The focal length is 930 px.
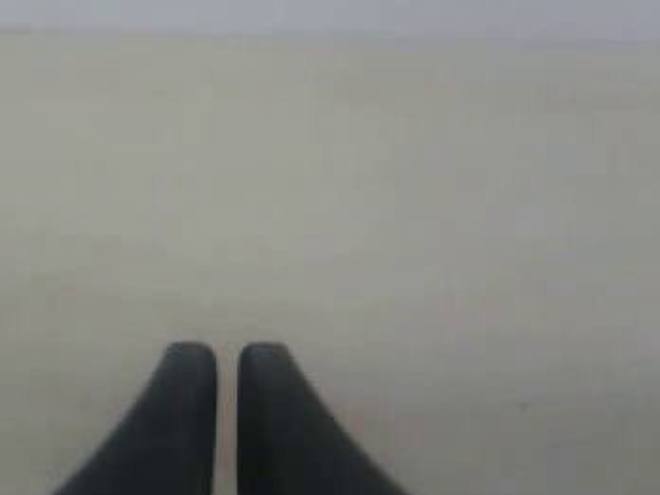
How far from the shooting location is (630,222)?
0.51 meters

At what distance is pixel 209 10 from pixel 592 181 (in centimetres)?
28.3

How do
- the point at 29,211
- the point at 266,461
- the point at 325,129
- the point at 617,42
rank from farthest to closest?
the point at 617,42 → the point at 325,129 → the point at 29,211 → the point at 266,461

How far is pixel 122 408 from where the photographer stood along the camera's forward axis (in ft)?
1.23

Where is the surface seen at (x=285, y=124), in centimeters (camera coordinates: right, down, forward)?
(-2.7, -7.6, 57.2)

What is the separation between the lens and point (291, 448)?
0.284 ft

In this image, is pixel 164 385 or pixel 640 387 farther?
pixel 640 387

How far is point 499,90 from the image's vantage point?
0.62m

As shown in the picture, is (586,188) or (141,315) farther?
(586,188)

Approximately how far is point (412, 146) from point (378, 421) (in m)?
0.22

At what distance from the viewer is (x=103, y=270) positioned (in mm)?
444

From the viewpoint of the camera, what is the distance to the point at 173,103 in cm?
58.4

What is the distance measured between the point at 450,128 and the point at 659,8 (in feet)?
0.63

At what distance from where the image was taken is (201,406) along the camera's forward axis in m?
0.10

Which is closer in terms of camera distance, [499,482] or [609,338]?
[499,482]

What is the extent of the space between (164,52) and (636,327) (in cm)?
36.8

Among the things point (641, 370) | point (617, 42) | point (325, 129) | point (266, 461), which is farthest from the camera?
point (617, 42)

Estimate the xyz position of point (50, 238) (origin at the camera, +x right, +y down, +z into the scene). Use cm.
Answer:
(-14.1, -0.5, 46.2)

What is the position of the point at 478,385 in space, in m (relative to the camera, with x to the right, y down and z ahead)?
(0.061, 0.057, 0.401)

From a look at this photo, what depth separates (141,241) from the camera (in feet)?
1.52

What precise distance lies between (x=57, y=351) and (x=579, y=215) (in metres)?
0.28

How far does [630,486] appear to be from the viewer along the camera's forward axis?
365mm

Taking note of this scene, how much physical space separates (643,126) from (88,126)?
1.117 feet
